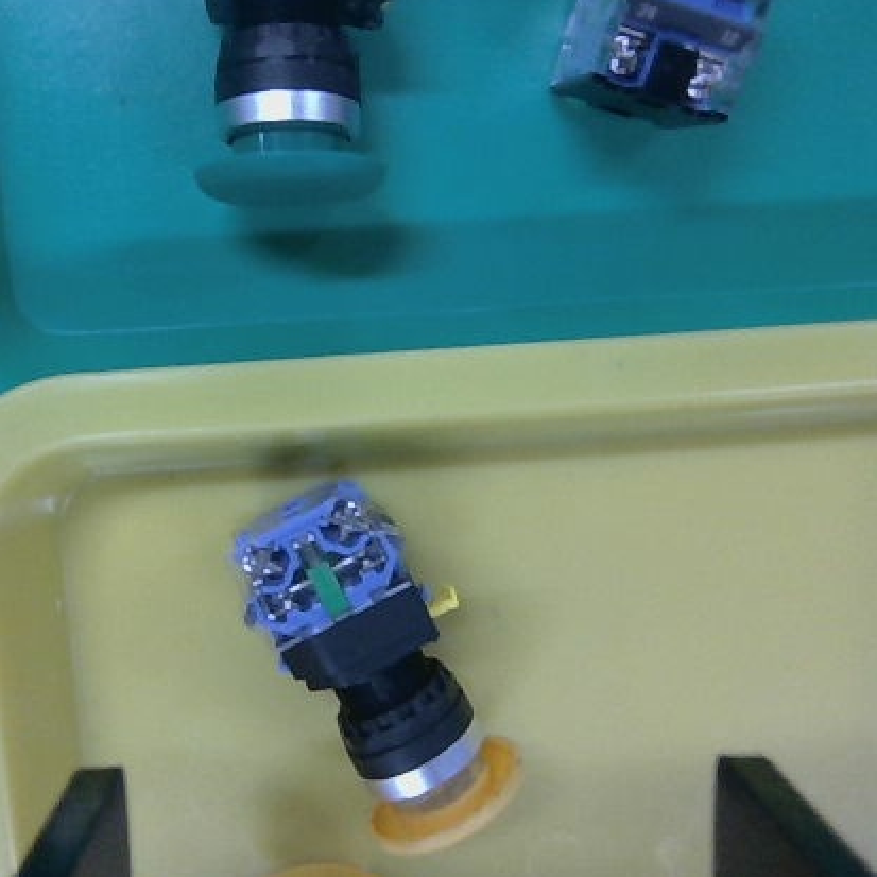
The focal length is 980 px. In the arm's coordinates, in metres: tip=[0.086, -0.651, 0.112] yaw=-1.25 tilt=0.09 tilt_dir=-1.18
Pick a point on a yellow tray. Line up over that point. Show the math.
Yellow tray: at (731, 542)
Spot straight below the gripper: (372, 670)
Offset right in the picture ≈ 0.101 m
Offset up in the picture ≈ 0.019 m
Picture right, in the arm's axes = (cos(yaw), sin(yaw)) = (cos(-1.25), sin(-1.25)) = (0.315, -0.949)
Picture up, in the arm's axes = (-sin(yaw), cos(yaw)) = (0.949, 0.315)
Move = offset right × picture right + offset up × picture up = 0.101 × (0.315, -0.949) + 0.019 × (0.949, 0.315) = (0.050, -0.090) m
New position = tip + move = (0.086, -0.651) + (0.050, -0.090) = (0.136, -0.741) m
Distance to move = √(0.050² + (-0.090)²) = 0.103 m
Lined up before moving (within 0.02 m)? 0.103 ≥ 0.02, so no
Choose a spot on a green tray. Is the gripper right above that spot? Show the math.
Green tray: at (32, 60)
Spot straight below the gripper: (372, 670)
Offset right in the picture ≈ -0.075 m
Offset up in the picture ≈ 0.140 m
Picture right, in the arm's axes = (cos(yaw), sin(yaw)) = (cos(-1.25), sin(-1.25)) = (0.315, -0.949)
Picture up, in the arm's axes = (-sin(yaw), cos(yaw)) = (0.949, 0.315)
Move = offset right × picture right + offset up × picture up = -0.075 × (0.315, -0.949) + 0.140 × (0.949, 0.315) = (0.109, 0.115) m
New position = tip + move = (0.086, -0.651) + (0.109, 0.115) = (0.195, -0.536) m
Distance to move = √(0.109² + 0.115²) = 0.158 m
Lined up (within 0.02 m)? 0.158 ≥ 0.02, so no
